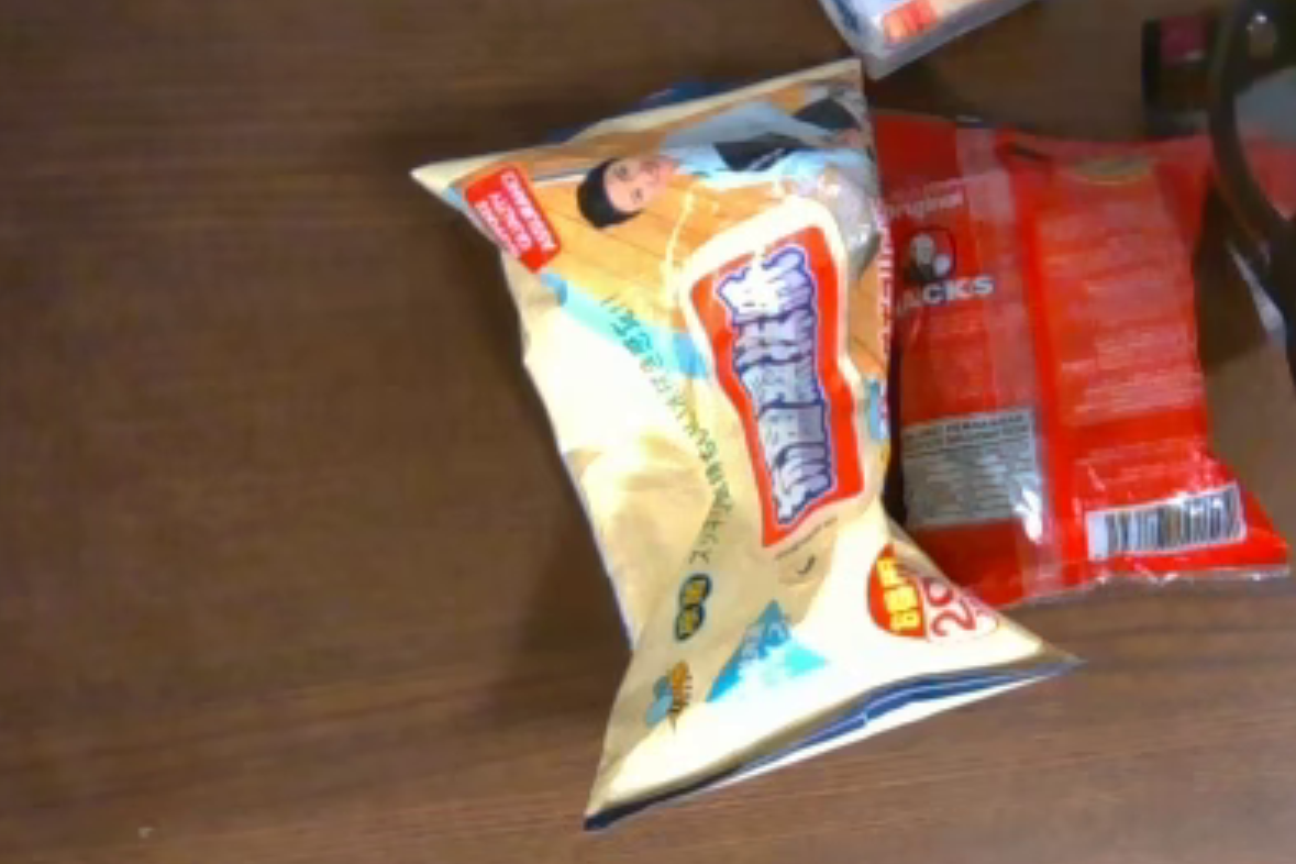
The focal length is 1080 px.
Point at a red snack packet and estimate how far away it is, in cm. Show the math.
Location: (1076, 493)
Edges: (1053, 144), (1102, 579)
Size in the image = sqrt((1102 - 1053)**2 + (579 - 144)**2) = 438 px
Physical size ~ 13.2 cm
Distance from the camera = focal length * physical size / size in the image = 1080 * 13.2 / 438 = 32.5 cm
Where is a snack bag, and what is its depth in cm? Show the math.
Location: (680, 225)
Edges: (621, 116), (830, 745)
Size in the image = sqrt((830 - 621)**2 + (745 - 116)**2) = 663 px
Physical size ~ 18.1 cm
Distance from the camera = focal length * physical size / size in the image = 1080 * 18.1 / 663 = 29.5 cm
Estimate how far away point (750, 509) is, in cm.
29.1
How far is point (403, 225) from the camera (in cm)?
33.0
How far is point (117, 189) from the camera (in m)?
0.321
